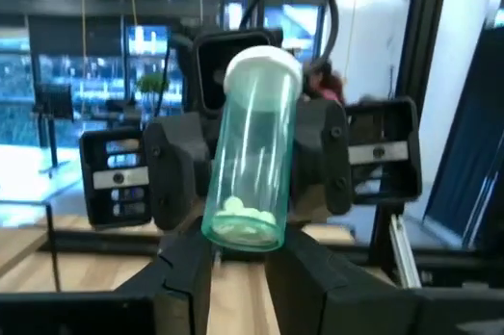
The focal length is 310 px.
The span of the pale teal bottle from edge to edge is 2.3 cm.
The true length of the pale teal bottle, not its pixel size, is 6.6 cm.
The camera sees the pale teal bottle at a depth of 8.5 cm.
